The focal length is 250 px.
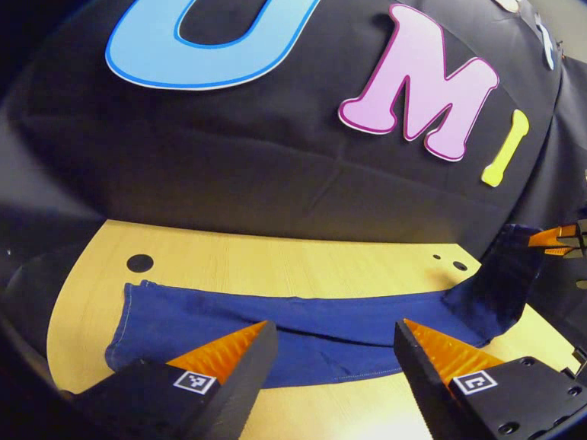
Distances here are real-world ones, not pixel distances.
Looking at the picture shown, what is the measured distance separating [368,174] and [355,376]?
0.406m

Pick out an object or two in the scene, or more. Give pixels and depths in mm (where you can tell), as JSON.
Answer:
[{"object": "cuffs", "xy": [129, 325]}, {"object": "waist", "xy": [499, 281]}, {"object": "light wooden table", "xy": [339, 425]}, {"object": "black cloth wall", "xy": [278, 158], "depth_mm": 400}]

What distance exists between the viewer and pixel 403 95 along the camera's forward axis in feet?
1.110

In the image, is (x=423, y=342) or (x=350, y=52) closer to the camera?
(x=423, y=342)

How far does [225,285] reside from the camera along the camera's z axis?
40.4cm

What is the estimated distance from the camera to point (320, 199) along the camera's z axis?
1.591ft

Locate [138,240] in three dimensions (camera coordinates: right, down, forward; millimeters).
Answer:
(-332, 48, 439)

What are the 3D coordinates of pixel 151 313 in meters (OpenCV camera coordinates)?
(-0.225, 0.157, 0.301)

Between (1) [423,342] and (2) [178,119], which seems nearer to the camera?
(1) [423,342]

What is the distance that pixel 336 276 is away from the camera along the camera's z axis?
48.7 centimetres

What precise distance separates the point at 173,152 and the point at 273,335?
0.351m

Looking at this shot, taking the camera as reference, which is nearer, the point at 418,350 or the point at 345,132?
the point at 418,350

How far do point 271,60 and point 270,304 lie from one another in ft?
1.382

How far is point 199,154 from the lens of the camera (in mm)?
369

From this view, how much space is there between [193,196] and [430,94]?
49.4 cm

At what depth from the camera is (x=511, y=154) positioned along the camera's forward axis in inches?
19.55

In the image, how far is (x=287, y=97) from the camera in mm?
320

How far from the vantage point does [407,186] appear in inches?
19.65
